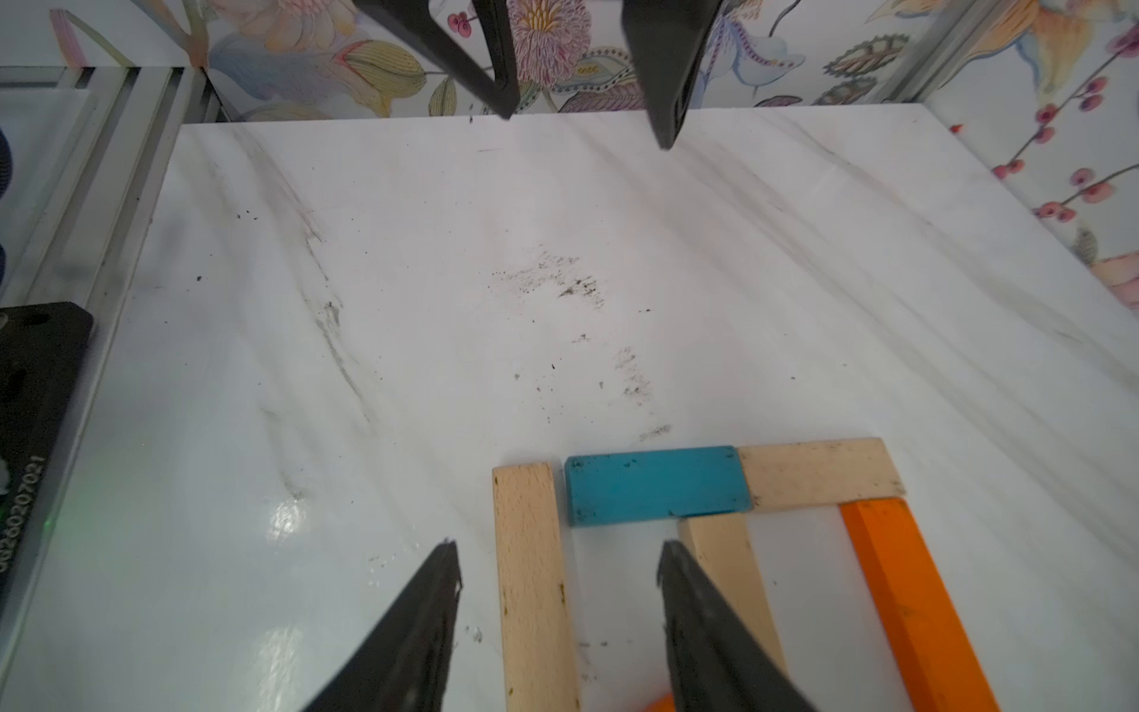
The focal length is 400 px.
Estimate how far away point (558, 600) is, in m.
0.167
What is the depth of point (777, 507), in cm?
19.8
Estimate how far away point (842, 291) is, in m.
0.292
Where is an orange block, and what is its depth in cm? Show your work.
Pixel: (947, 686)
Opposite edges: (883, 623), (948, 594)
Size in pixels = sqrt((948 - 883)**2 + (623 - 594)**2) = 71 px
True size ~ 3.3 cm
Distance = focal length * true size / size in pixels = 400 * 3.3 / 71 = 18.6 cm
